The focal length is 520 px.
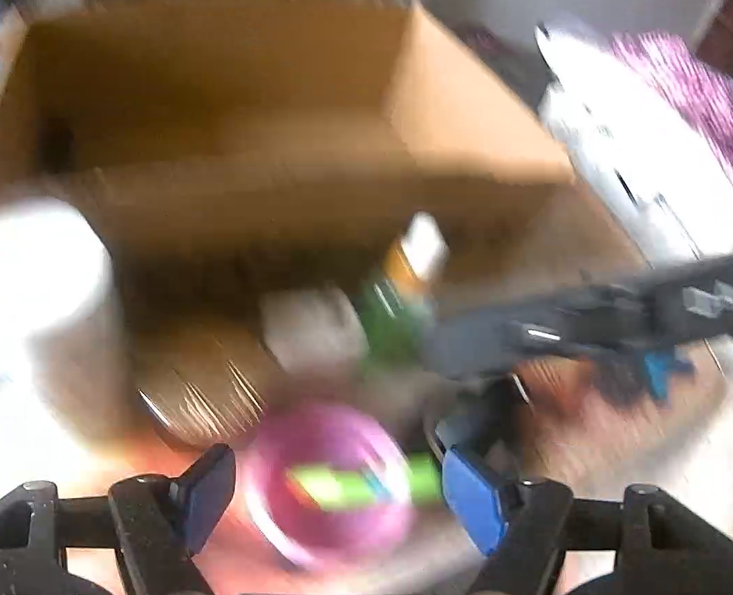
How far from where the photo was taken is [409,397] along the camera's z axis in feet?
0.960

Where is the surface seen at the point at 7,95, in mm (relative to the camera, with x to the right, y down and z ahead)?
(-206, -124, 231)

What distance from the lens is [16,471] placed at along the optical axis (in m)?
0.203

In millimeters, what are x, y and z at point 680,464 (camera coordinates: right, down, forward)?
(238, 119, 319)

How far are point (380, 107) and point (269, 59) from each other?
0.404 feet

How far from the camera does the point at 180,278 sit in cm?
22.9

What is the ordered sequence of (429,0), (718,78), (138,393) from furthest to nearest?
1. (429,0)
2. (718,78)
3. (138,393)

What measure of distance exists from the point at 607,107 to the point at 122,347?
668 mm

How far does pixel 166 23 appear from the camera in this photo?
32.1 centimetres

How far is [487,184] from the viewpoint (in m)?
0.256

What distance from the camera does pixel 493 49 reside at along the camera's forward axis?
195.1 centimetres

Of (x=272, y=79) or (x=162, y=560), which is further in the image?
(x=272, y=79)

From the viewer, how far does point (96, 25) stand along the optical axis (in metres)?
0.296

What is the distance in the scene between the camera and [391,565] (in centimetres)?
23.0

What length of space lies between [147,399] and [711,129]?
0.705 meters

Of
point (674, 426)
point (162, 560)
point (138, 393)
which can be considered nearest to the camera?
point (162, 560)

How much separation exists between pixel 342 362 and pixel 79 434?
128 mm

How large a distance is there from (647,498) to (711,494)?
13.21 inches

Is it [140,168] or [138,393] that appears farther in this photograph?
[140,168]

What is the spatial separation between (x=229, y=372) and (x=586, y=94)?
652mm

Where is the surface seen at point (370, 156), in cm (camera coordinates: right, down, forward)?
(0.5, -12.0, 42.7)

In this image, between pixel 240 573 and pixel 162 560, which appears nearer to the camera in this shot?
pixel 162 560

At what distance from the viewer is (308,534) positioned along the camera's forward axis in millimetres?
210
